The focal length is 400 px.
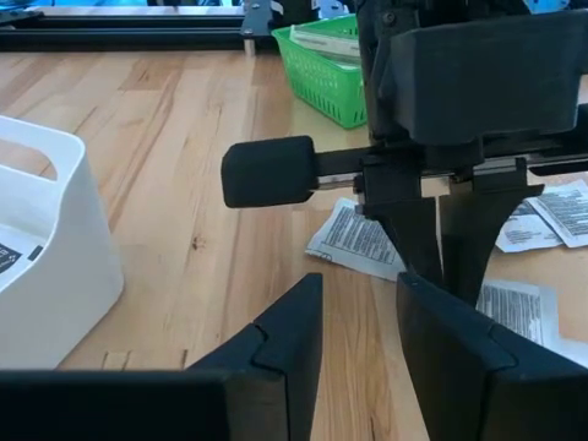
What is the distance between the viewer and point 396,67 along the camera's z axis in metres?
0.13

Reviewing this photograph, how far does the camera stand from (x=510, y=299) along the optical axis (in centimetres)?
20.3

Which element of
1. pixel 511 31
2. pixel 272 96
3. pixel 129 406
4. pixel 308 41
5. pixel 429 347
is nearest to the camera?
pixel 129 406

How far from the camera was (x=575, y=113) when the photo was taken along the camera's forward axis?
0.366 feet

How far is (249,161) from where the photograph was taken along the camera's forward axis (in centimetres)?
17.5

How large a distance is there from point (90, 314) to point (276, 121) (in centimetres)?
22.1

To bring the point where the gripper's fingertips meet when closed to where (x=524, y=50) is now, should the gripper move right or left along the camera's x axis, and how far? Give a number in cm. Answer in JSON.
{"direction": "right", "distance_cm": 4.6}

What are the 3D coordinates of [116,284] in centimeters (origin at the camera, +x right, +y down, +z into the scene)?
(-9.2, 3.4, 21.5)

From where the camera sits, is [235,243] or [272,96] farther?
[272,96]

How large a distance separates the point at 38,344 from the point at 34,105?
303 millimetres

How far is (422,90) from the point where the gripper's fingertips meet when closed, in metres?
0.06

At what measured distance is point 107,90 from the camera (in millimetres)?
416

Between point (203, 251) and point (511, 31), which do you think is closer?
point (511, 31)

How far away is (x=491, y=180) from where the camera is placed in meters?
0.17

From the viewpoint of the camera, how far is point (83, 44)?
49.5 cm

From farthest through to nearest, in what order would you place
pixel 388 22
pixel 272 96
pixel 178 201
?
pixel 272 96 → pixel 178 201 → pixel 388 22

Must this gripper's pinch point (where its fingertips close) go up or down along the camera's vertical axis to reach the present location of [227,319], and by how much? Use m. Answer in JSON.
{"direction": "down", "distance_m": 0.030}

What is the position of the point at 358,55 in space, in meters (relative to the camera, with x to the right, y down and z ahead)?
(0.057, -0.145, 0.347)

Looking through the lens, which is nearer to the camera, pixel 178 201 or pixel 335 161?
pixel 335 161

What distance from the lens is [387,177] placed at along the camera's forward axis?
17.8 centimetres

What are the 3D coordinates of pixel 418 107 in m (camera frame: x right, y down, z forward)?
(0.037, -0.034, 0.115)

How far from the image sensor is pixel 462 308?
0.08 meters

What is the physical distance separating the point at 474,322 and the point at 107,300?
0.19 meters

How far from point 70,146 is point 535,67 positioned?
0.604 ft

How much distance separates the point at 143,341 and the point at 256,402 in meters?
0.17

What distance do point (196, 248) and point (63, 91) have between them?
0.930ft

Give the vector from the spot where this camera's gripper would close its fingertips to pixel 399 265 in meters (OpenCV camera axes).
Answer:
(0.043, 0.006, 0.119)
